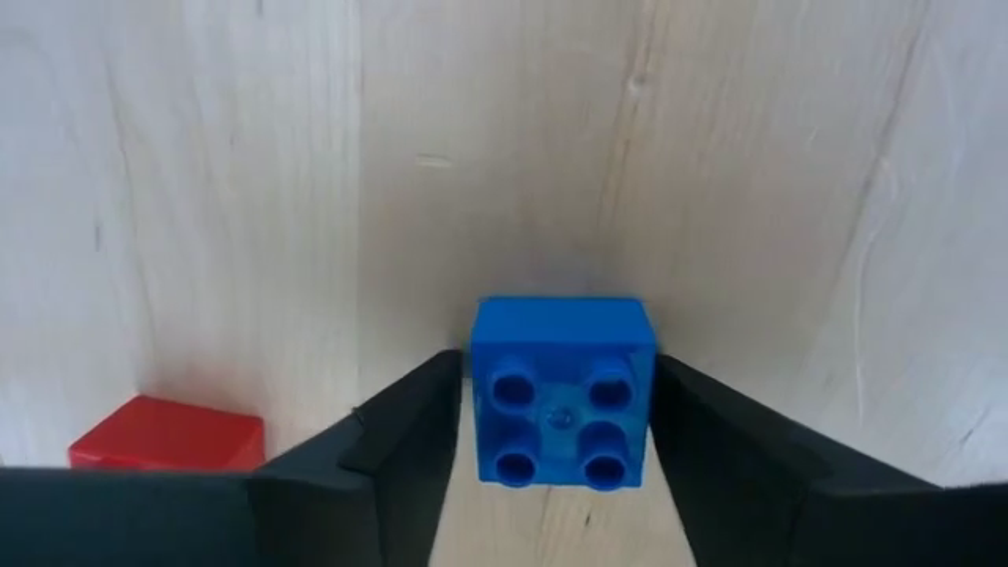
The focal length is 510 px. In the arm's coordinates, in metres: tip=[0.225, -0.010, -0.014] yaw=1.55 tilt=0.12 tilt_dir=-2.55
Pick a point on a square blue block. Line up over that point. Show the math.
Square blue block: at (559, 396)
Going straight down, the gripper lands at: (555, 377)
Gap right in the picture ≈ 0.000 m
Gap up in the picture ≈ 0.006 m (as if seen from straight overhead; perspective puts the point's pixel below the landing spot)
Picture right, in the arm's axes = (cos(yaw), sin(yaw)) = (cos(1.55), sin(1.55)) = (0.021, 1.000)
Picture up, in the arm's axes = (-sin(yaw), cos(yaw)) = (-1.000, 0.021)
Move = gap right × picture right + gap up × picture up = 0.000 × (0.021, 1.000) + 0.006 × (-1.000, 0.021) = (-0.006, 0.000) m
Goal = tip + move = (0.225, -0.010) + (-0.006, 0.000) = (0.219, -0.010) m
Distance to move = √((-0.006)² + 0.000²) = 0.006 m
Already lined up (within 0.02 m)? 0.006 < 0.02, so yes
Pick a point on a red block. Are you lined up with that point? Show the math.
Red block: at (166, 433)
Going straight down, the gripper lands at: (555, 377)
Gap right in the picture ≈ -0.085 m
Gap up in the picture ≈ -0.012 m
Picture right, in the arm's axes = (cos(yaw), sin(yaw)) = (cos(1.55), sin(1.55)) = (0.021, 1.000)
Picture up, in the arm's axes = (-sin(yaw), cos(yaw)) = (-1.000, 0.021)
Move = gap right × picture right + gap up × picture up = -0.085 × (0.021, 1.000) + (-0.012) × (-1.000, 0.021) = (0.010, -0.085) m
Goal = tip + move = (0.225, -0.010) + (0.010, -0.085) = (0.235, -0.095) m
Distance to move = √(0.010² + (-0.085)²) = 0.086 m
Lined up (within 0.02 m)? 0.086 ≥ 0.02, so no
